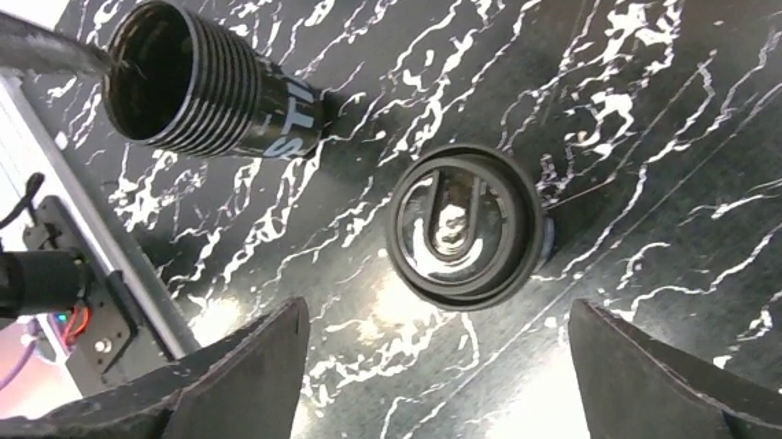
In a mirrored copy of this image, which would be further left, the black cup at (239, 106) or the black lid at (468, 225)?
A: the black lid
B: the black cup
A
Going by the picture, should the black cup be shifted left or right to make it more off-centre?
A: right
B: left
B
